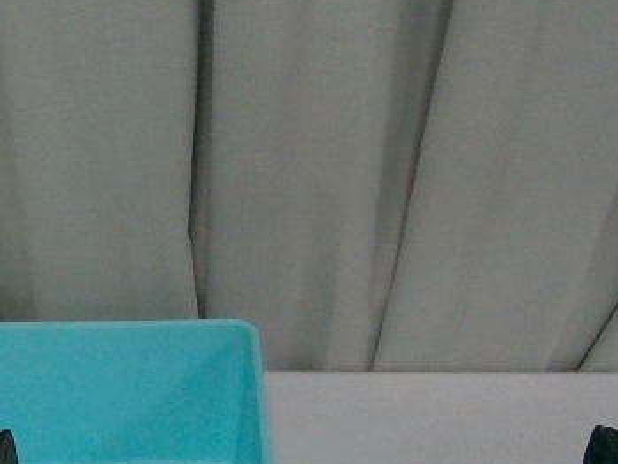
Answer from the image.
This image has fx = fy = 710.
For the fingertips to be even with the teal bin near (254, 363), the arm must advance 21.6 cm.
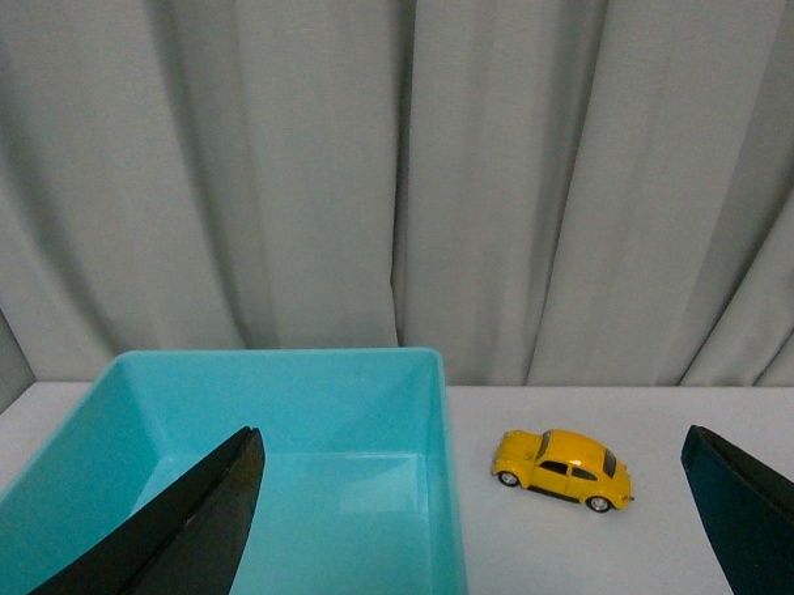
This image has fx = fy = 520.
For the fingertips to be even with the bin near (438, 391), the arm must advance 21.0 cm.
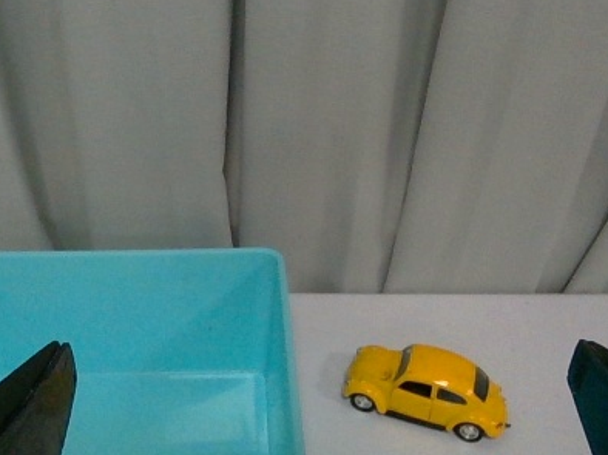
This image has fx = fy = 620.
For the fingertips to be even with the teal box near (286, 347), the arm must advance 16.6 cm.
